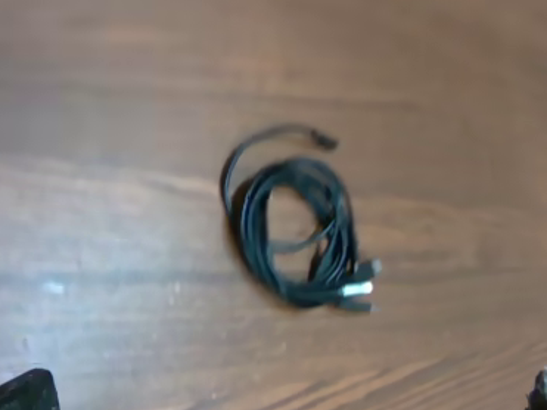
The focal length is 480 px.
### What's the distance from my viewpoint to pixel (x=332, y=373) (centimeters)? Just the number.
39.0

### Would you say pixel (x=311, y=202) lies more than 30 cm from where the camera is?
yes

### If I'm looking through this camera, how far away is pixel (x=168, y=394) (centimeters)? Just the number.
31.9

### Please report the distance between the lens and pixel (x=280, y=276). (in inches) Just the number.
14.9

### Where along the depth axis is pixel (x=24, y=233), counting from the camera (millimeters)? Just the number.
303

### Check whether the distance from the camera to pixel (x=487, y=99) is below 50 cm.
no

